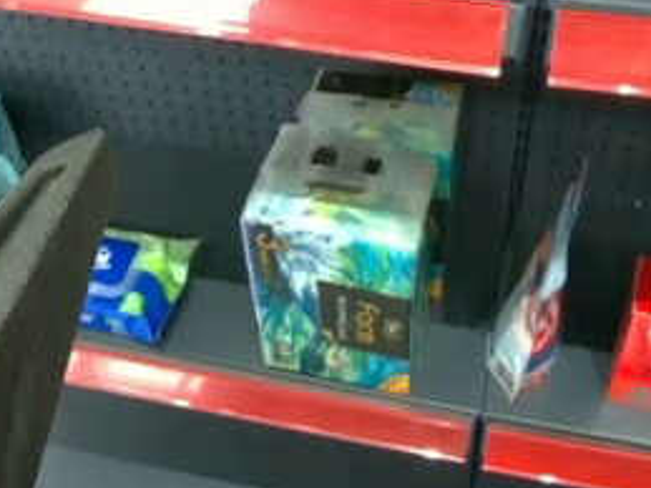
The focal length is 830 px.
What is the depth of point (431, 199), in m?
0.628
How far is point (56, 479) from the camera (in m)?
1.030
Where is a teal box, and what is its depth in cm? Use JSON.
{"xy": [338, 202], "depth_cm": 61.5}
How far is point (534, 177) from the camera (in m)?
0.846
